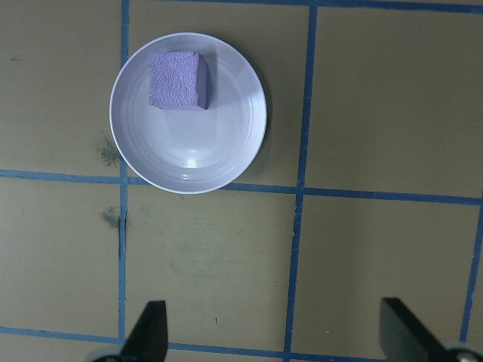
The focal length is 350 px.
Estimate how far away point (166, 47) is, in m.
0.43
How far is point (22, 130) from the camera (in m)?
0.48
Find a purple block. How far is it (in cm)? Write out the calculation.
Location: (178, 84)
Endpoints: (151, 80), (207, 80)
Size in the image = 207 - 151 = 56 px
Real size ≈ 6.7 cm
Distance = focal length × real size / size in the image = 350 × 6.7 / 56 = 41.9 cm
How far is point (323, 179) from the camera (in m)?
0.46
